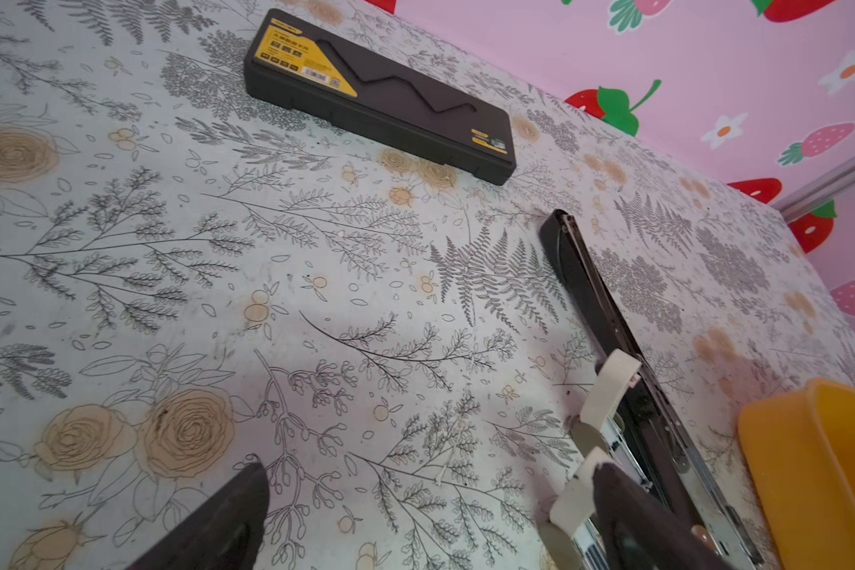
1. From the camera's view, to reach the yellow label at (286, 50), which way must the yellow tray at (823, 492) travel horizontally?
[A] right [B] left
[B] left
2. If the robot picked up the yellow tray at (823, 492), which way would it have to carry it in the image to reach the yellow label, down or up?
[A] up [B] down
[A] up
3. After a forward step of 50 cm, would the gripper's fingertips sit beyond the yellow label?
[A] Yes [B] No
[A] Yes
